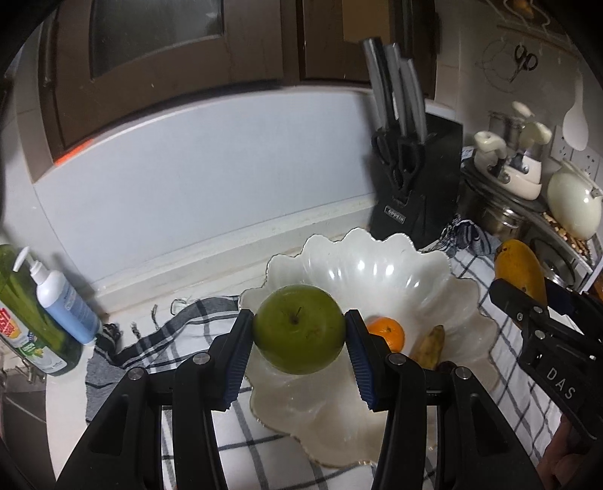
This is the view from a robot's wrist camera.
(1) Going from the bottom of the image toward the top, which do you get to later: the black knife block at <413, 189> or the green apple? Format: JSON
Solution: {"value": "the black knife block"}
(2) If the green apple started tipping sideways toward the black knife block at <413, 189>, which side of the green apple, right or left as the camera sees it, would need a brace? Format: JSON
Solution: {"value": "right"}
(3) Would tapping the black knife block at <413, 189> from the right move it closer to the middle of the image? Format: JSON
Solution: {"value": "yes"}
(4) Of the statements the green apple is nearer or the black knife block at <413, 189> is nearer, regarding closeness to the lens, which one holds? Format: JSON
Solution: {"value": "the green apple is nearer"}
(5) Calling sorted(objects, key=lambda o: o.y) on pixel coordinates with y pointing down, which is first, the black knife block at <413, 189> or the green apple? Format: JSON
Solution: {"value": "the black knife block"}
